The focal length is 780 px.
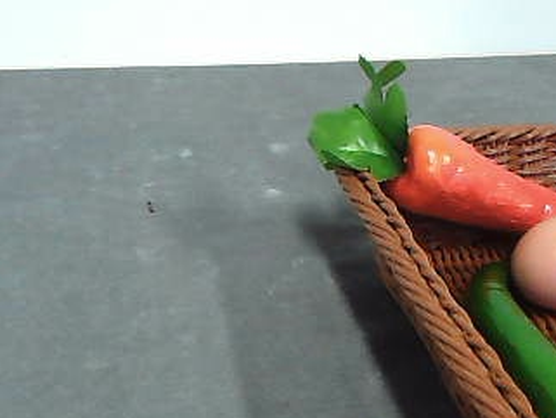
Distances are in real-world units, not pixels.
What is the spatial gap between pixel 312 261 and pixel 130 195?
5.30 inches

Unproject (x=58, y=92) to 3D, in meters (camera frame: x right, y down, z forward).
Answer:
(-0.183, -0.096, 0.664)

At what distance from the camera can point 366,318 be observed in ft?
1.244

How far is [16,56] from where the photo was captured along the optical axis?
708 mm

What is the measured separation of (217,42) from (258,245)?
34.2cm

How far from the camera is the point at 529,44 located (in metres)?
0.791

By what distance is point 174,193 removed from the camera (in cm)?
49.7

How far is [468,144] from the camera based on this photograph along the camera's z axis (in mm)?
388

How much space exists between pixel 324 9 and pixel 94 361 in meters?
0.482

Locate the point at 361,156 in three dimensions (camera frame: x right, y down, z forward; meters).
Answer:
(0.038, -0.024, 0.369)

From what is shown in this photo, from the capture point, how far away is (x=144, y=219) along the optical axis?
465mm

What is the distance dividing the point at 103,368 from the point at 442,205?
17.7 cm

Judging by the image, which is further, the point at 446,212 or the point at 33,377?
the point at 446,212

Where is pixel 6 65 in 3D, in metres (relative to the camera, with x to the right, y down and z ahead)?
(-0.240, -0.126, 0.709)

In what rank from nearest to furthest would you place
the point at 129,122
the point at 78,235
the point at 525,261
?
the point at 525,261 → the point at 78,235 → the point at 129,122

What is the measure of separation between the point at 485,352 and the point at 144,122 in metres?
0.410

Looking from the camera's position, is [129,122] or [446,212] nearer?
[446,212]

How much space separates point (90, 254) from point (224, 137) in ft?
0.612

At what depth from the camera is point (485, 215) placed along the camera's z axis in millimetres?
388

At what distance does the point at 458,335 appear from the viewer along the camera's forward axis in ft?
0.846

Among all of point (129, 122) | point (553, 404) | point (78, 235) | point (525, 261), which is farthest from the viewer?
point (129, 122)

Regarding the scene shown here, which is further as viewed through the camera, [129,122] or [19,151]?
[129,122]

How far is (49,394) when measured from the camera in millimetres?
321
